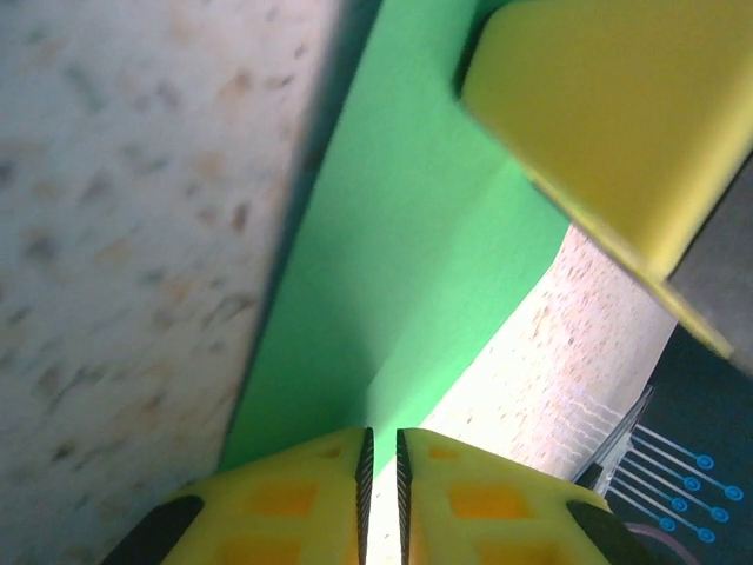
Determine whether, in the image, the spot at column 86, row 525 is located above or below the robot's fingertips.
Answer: below
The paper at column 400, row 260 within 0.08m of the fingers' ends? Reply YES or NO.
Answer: YES
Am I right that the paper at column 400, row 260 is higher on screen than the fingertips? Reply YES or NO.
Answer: YES
